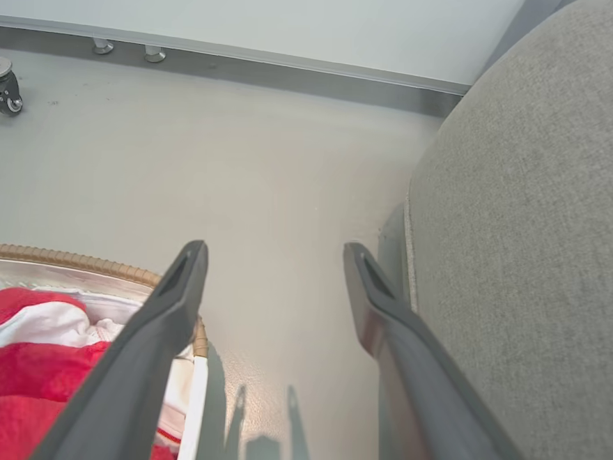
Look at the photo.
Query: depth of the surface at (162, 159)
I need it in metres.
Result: 0.485 metres
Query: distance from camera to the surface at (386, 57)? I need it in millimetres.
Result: 523 millimetres
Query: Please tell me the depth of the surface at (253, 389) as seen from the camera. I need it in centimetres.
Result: 35.4 centimetres
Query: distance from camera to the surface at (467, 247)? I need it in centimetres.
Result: 23.8 centimetres
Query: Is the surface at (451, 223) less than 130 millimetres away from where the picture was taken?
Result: no
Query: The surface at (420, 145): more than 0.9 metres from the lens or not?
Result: no
